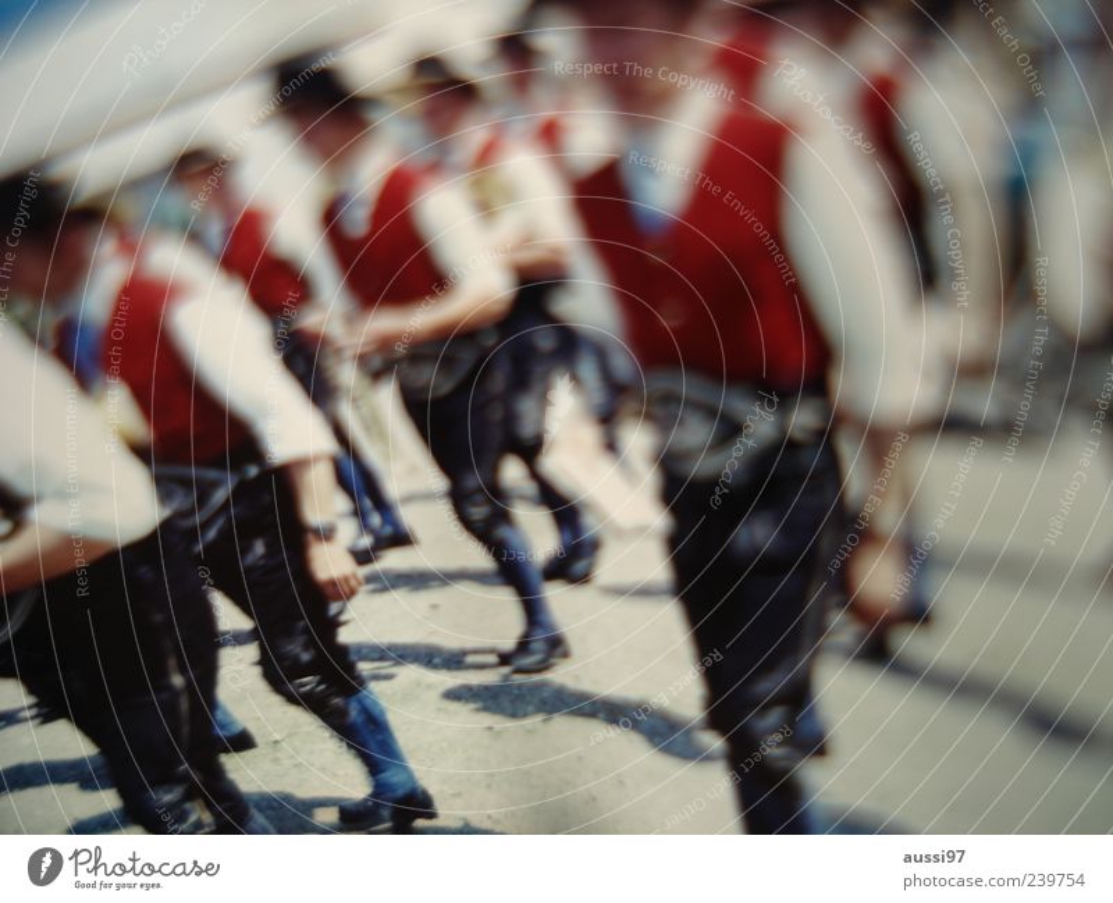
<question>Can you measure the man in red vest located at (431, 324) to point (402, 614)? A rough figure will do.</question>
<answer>0.8 m</answer>
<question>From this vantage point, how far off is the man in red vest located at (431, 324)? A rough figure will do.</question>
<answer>3.7 m</answer>
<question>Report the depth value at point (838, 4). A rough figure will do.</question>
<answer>3.6 m</answer>
